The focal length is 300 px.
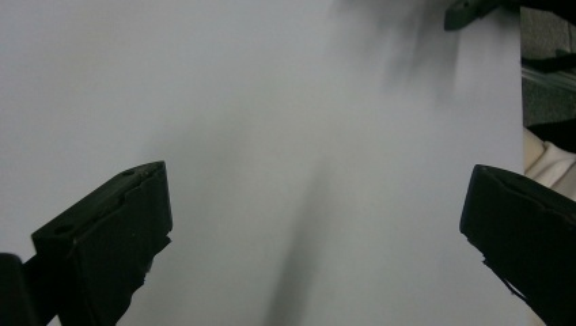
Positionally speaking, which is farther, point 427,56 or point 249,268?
point 427,56

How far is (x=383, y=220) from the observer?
19.6cm

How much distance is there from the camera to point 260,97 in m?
0.23

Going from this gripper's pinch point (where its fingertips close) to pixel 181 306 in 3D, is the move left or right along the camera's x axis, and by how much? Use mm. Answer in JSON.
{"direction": "left", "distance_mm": 69}

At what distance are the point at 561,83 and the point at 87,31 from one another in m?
1.46

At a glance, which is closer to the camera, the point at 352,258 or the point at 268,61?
the point at 352,258

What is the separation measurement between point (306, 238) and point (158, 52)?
7.31 inches

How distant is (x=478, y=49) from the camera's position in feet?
0.90

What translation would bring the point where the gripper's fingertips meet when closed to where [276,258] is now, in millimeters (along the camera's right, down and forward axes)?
(-17, 51, 66)

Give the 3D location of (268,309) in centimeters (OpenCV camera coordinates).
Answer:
(-1.1, 8.3, 16.7)

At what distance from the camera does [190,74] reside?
9.04 inches

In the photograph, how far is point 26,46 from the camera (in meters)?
0.23

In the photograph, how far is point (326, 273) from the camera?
17.9 centimetres

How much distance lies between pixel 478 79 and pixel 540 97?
3.718 feet

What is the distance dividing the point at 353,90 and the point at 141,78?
165 millimetres

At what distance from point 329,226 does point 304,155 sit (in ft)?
0.17

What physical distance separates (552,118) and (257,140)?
1283 millimetres

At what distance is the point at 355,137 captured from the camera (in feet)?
0.72

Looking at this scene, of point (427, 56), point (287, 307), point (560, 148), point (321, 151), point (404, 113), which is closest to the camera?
point (287, 307)

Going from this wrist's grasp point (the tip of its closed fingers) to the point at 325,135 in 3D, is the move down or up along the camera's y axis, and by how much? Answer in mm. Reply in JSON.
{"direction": "up", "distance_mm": 28}

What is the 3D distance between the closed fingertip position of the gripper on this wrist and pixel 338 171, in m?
0.10

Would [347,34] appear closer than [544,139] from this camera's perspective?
Yes

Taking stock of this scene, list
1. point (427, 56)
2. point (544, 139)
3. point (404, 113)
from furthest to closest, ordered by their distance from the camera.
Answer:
point (544, 139)
point (427, 56)
point (404, 113)

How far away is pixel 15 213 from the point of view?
175mm

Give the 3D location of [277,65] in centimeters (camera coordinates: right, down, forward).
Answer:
(-0.9, -8.0, 24.1)

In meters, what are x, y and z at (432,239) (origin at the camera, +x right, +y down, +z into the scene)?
(0.096, 0.051, 0.194)

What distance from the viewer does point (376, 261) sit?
0.18 metres
